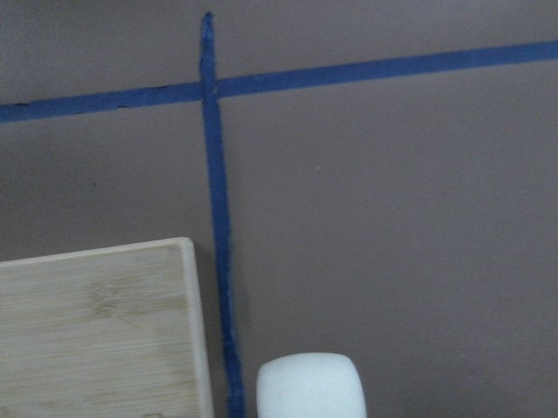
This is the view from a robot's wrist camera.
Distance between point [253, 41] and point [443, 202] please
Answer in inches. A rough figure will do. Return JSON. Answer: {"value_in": 5}
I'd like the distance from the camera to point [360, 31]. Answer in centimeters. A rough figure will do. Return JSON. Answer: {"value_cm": 22}
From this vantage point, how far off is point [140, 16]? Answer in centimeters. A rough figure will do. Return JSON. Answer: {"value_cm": 22}
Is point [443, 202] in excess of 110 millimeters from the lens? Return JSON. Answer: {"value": true}
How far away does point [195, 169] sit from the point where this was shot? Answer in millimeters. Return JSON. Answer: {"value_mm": 222}
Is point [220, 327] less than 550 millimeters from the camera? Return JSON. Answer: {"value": true}
